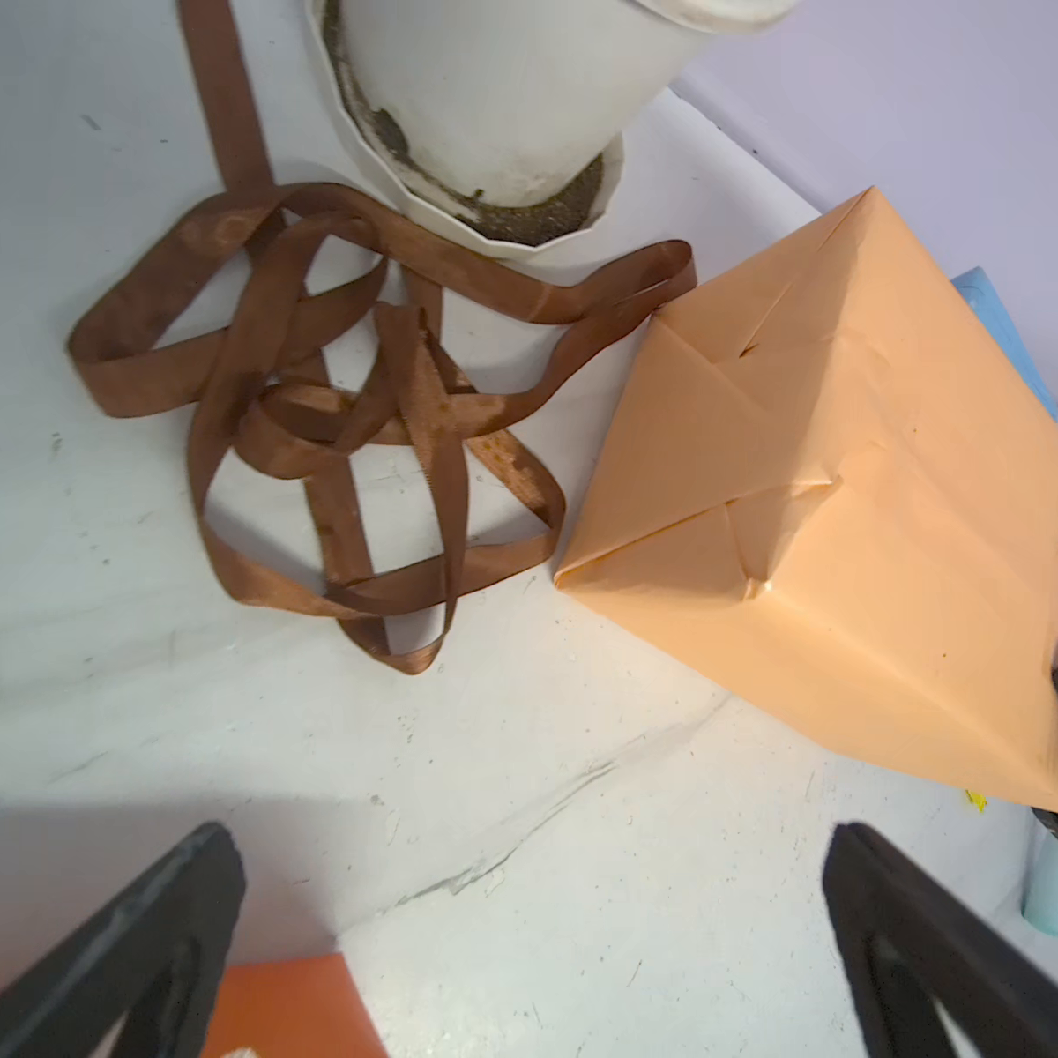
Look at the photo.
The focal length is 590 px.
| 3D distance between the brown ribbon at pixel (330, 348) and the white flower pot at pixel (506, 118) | 11.3 centimeters |
